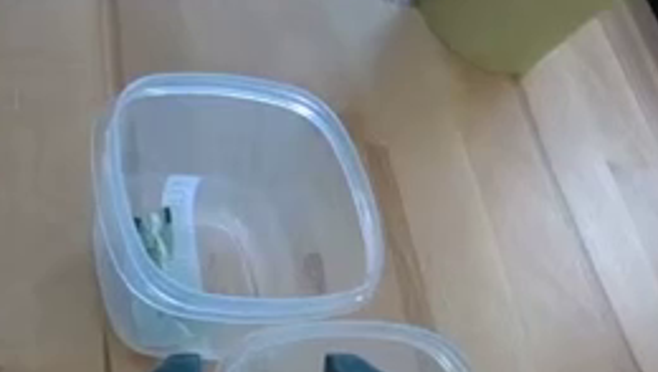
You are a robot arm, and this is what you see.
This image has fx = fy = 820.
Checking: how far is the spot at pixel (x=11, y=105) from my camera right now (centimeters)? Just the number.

29.4

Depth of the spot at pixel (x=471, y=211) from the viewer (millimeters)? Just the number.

373

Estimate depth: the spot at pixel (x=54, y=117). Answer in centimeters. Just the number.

29.9

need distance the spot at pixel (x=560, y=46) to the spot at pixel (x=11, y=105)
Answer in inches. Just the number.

12.2

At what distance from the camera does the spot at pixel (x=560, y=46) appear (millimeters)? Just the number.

485

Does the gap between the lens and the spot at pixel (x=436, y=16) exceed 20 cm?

Yes.

